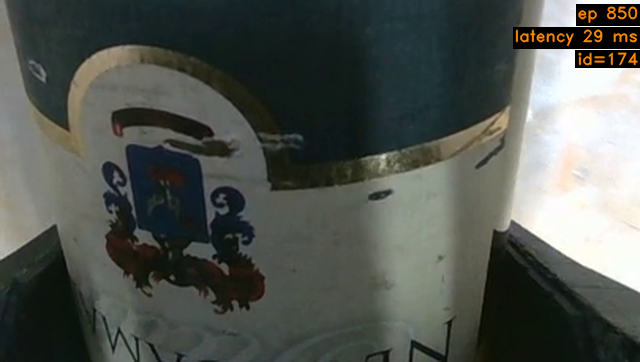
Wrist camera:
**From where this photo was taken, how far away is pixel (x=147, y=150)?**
about 78 mm

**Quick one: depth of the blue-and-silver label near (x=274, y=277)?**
about 85 mm

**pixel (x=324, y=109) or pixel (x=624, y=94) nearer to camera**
pixel (x=324, y=109)

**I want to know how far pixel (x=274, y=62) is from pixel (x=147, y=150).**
about 19 mm

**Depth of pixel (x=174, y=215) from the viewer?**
about 82 mm

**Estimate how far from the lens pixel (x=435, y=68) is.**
about 77 mm

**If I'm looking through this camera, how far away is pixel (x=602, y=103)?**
about 155 mm

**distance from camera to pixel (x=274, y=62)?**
about 72 mm

